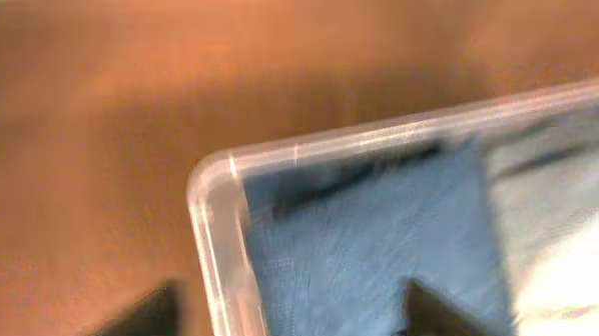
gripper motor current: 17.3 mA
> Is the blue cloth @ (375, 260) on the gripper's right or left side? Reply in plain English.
Should be right.
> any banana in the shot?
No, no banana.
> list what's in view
A clear-rimmed container, blue fabric-like material, something pale grey and white, a brown wood-like surface, and dark gripper tips at the bottom edge.
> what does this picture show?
A blurry wrist-camera view of the corner of a clear-rimmed container holding blue and pale fabric-like material on a brown surface.
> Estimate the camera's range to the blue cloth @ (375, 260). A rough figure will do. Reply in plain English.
I'd say 22cm.
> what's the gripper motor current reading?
The gripper motor current is 17.3 mA.
